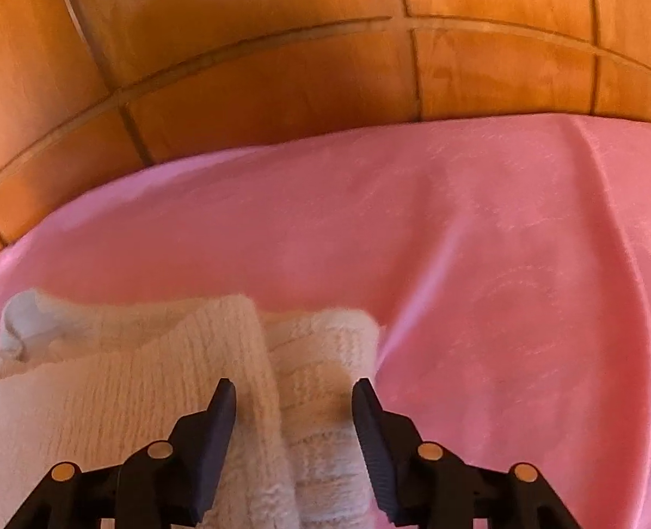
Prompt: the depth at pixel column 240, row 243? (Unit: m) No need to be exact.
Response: 0.27

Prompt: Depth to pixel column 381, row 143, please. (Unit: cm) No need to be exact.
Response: 35

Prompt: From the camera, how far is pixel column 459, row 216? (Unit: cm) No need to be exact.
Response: 26

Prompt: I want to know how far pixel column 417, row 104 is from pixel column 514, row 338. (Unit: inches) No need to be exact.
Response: 13

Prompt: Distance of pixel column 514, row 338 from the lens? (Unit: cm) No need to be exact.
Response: 18

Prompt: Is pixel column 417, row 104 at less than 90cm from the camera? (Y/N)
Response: Y

